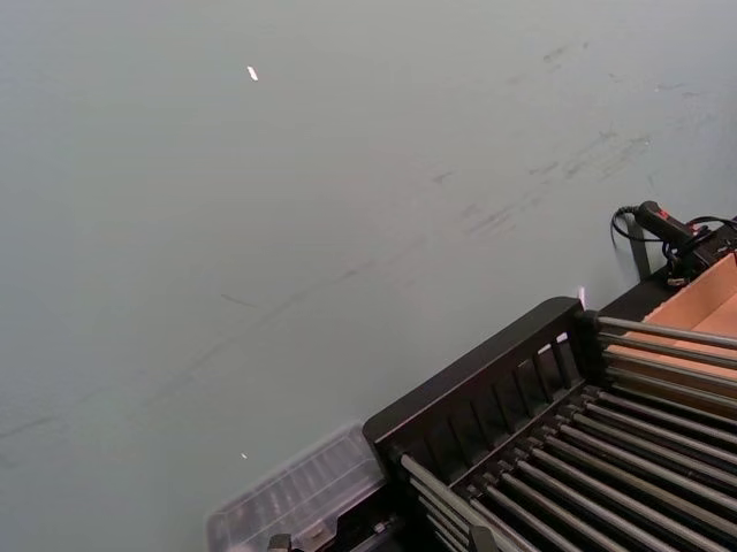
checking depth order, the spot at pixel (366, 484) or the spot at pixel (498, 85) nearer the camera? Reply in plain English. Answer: the spot at pixel (366, 484)
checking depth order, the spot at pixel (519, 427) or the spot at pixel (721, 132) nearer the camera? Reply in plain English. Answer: the spot at pixel (519, 427)
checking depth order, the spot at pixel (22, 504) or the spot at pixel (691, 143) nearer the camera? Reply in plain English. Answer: the spot at pixel (22, 504)
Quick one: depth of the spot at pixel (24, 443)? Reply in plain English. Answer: Maybe 0.346 m.
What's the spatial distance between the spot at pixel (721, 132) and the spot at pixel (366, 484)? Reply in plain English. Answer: Approximately 0.624 m.
